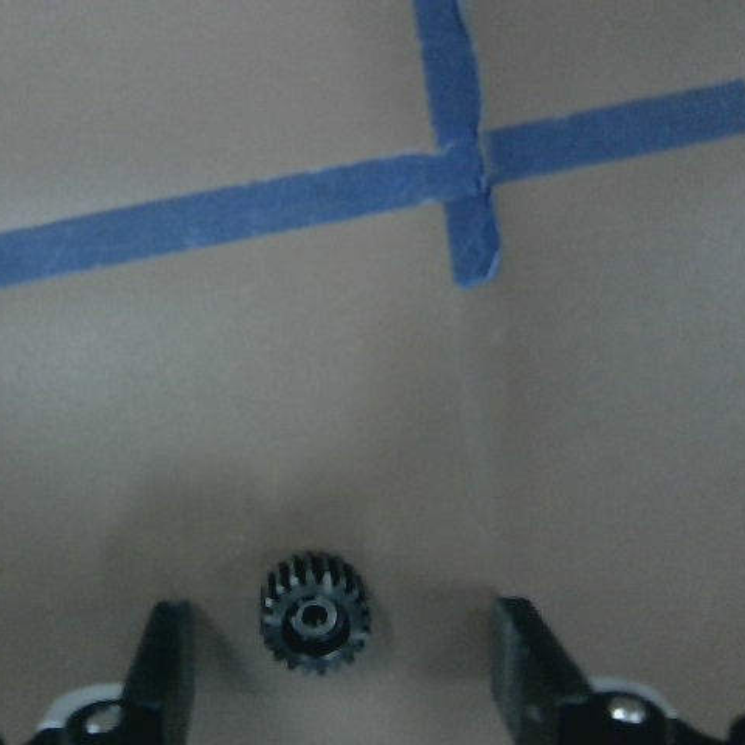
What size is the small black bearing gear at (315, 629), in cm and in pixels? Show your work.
Actual span: about 2.4 cm
Edge pixels: (315, 553), (315, 672)
Span in pixels = 672 - 553 = 119 px
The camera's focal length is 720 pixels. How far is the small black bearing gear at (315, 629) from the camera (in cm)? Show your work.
Depth = focal length * actual span / span in pixels = 720 * 2.4 / 119 = 14.5 cm
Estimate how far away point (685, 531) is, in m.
0.15
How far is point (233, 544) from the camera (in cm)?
14.8
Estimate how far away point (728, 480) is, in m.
0.15
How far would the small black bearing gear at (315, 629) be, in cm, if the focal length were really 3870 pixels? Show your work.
Depth = focal length * actual span / span in pixels = 3870 * 2.4 / 119 = 78.1 cm
